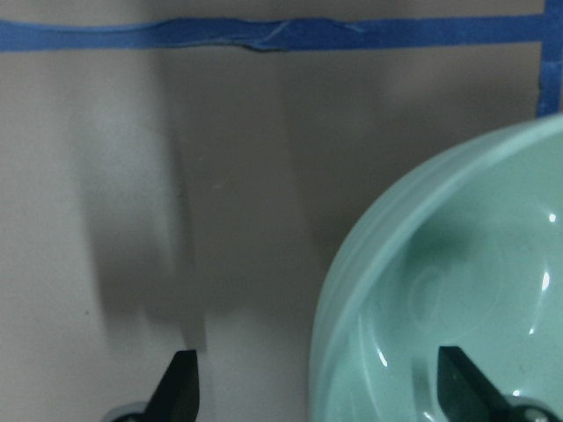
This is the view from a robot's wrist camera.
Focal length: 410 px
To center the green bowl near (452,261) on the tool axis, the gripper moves 5.5 centimeters right and 3.8 centimeters up.
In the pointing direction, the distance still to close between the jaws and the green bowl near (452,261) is 0.7 centimeters.
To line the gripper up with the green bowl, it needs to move 5.5 centimeters right.
